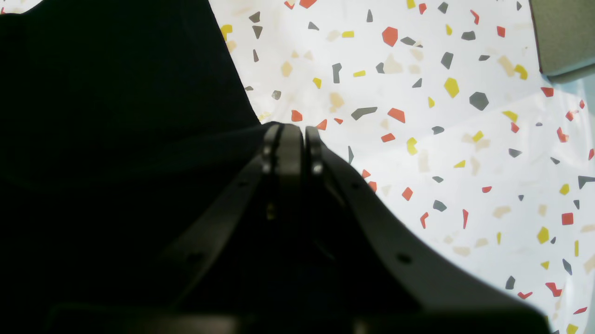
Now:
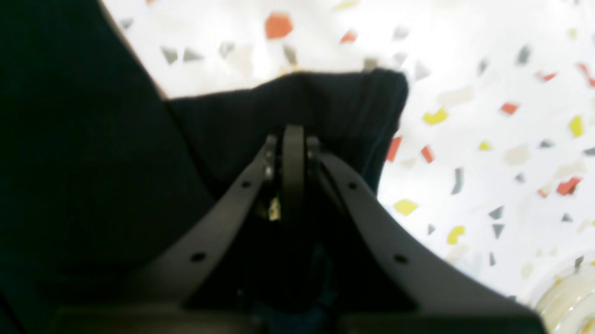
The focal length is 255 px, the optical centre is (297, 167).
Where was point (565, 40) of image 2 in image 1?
[532, 272]
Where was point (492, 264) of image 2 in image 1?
out of view
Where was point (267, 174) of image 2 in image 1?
on the gripper
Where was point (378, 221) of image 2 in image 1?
on the gripper
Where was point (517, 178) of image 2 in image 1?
out of view
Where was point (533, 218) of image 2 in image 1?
out of view
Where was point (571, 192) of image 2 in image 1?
out of view
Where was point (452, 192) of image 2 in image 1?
out of view
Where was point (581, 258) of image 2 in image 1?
out of view
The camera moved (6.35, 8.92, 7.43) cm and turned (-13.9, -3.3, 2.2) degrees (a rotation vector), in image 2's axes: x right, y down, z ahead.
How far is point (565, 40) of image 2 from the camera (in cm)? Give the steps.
In image 1: (532, 272)
Lens distortion: too large to triangulate
Depth ≈ 12.2 cm
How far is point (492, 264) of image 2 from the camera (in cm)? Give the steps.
In image 1: out of view, so can't triangulate
Depth ≈ 14.7 cm
